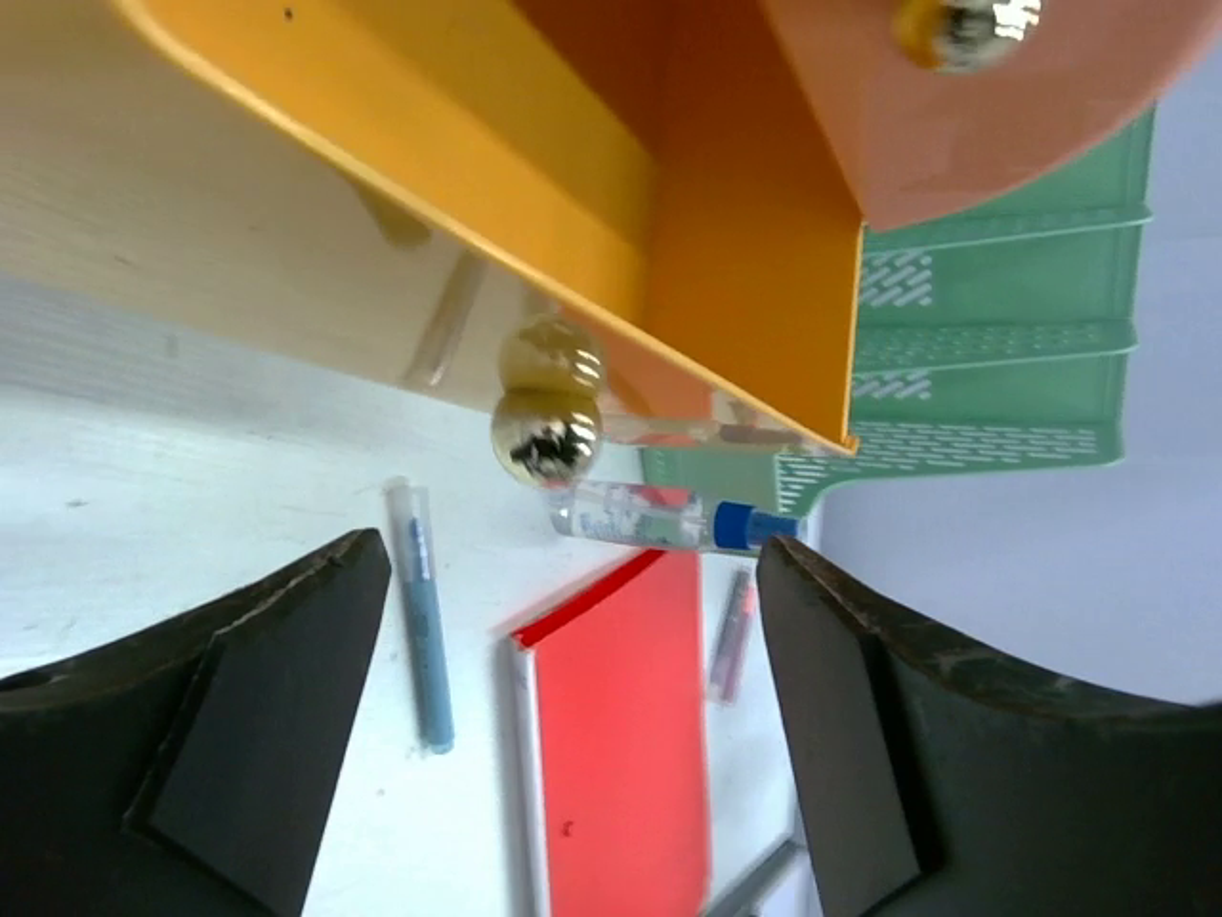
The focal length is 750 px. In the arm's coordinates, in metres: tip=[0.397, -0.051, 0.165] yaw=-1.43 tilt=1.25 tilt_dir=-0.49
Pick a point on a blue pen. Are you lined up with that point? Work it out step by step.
Blue pen: pixel (409, 501)
Where the gripper would land if lowered straight down: (156, 518)
Error right in the image ≈ 0.103 m
Error up in the image ≈ 0.001 m
Image right, in the arm's axes = (cos(yaw), sin(yaw)) = (cos(-1.43), sin(-1.43)) = (0.140, -0.990)
Image up, in the arm's axes = (-sin(yaw), cos(yaw)) = (0.990, 0.140)
Move = error right × image right + error up × image up = 0.103 × (0.140, -0.990) + 0.001 × (0.990, 0.140) = (0.015, -0.102) m
Goal = tip + move = (0.397, -0.051) + (0.015, -0.102) = (0.412, -0.153) m
Distance to move = √(0.015² + (-0.102)²) = 0.103 m
Lined up (within 0.02 m)? 0.103 ≥ 0.02, so no
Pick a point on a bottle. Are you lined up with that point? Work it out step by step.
Bottle: pixel (625, 514)
Where the gripper would land if lowered straight down: (156, 518)
Error right in the image ≈ 0.209 m
Error up in the image ≈ -0.009 m
Image right, in the arm's axes = (cos(yaw), sin(yaw)) = (cos(-1.43), sin(-1.43)) = (0.140, -0.990)
Image up, in the arm's axes = (-sin(yaw), cos(yaw)) = (0.990, 0.140)
Move = error right × image right + error up × image up = 0.209 × (0.140, -0.990) + (-0.009) × (0.990, 0.140) = (0.020, -0.208) m
Goal = tip + move = (0.397, -0.051) + (0.020, -0.208) = (0.417, -0.259) m
Distance to move = √(0.020² + (-0.208)²) = 0.209 m
Lined up (within 0.02 m)? 0.209 ≥ 0.02, so no
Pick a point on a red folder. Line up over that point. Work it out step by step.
Red folder: pixel (608, 663)
Where the gripper would land if lowered straight down: (156, 518)
Error right in the image ≈ 0.254 m
Error up in the image ≈ -0.100 m
Image right, in the arm's axes = (cos(yaw), sin(yaw)) = (cos(-1.43), sin(-1.43)) = (0.140, -0.990)
Image up, in the arm's axes = (-sin(yaw), cos(yaw)) = (0.990, 0.140)
Move = error right × image right + error up × image up = 0.254 × (0.140, -0.990) + (-0.100) × (0.990, 0.140) = (-0.063, -0.265) m
Goal = tip + move = (0.397, -0.051) + (-0.063, -0.265) = (0.334, -0.316) m
Distance to move = √((-0.063)² + (-0.265)²) = 0.272 m
Lined up to begin with (within 0.02 m)? 0.272 ≥ 0.02, so no
